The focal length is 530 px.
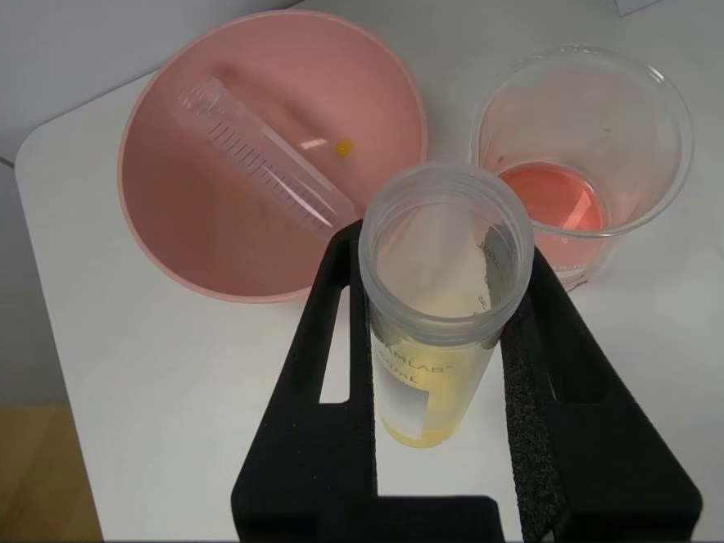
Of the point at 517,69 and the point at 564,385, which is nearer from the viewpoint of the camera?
the point at 564,385

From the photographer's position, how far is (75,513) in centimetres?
110.6

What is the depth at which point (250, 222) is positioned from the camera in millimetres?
311

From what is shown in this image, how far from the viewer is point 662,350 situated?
267mm

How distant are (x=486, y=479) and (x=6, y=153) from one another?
14.91 inches

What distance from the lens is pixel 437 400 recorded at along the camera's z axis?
13.1 centimetres

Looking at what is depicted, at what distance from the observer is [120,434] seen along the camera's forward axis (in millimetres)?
308

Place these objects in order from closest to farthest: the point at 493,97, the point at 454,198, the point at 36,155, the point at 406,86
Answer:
the point at 454,198, the point at 493,97, the point at 406,86, the point at 36,155

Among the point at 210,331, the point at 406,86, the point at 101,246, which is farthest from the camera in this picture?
the point at 101,246

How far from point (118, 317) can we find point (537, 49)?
304 mm

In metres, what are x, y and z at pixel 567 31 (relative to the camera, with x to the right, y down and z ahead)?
(0.127, -0.148, 0.317)

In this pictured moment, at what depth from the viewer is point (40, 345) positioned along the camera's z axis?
0.693m

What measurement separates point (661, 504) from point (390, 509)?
0.032 meters

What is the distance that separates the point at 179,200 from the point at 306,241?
0.235 ft

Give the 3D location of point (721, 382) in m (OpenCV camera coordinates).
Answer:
(0.182, 0.056, 0.258)

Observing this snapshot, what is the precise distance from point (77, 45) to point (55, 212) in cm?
10.6

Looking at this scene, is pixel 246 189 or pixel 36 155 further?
pixel 36 155

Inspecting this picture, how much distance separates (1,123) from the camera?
0.349 metres

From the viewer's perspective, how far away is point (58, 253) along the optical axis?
0.342 m

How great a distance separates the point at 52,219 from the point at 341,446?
344 millimetres

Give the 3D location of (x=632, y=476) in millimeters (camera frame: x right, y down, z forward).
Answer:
(34, 26, 65)

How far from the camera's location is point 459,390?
0.127m

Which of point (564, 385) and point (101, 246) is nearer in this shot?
point (564, 385)
